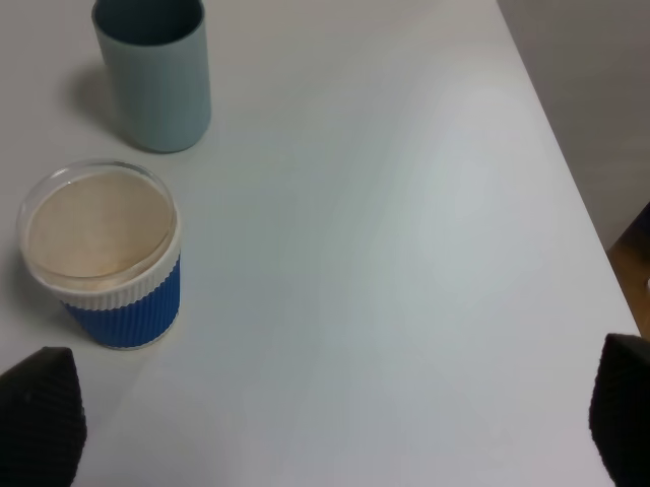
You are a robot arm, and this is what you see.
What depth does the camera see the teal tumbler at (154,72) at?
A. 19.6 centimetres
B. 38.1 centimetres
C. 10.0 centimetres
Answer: B
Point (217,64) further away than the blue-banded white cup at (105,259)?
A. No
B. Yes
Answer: B
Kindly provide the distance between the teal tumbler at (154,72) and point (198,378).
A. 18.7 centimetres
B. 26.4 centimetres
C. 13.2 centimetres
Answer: A
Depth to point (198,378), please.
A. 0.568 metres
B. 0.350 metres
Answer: B
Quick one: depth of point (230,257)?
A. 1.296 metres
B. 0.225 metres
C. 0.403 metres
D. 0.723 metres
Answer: C
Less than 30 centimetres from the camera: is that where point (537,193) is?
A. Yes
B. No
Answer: B
